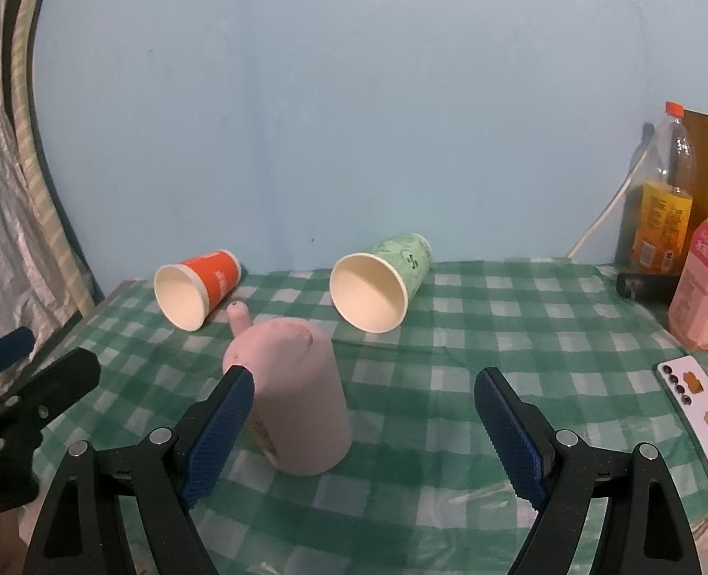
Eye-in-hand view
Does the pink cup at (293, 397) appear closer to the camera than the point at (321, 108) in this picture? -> yes
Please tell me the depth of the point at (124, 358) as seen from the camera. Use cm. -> 32.0 centimetres
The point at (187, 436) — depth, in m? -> 0.069 metres
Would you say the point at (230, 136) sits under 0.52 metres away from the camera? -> yes
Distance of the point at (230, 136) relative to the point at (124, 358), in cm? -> 31.9 centimetres
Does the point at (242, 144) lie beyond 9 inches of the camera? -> yes
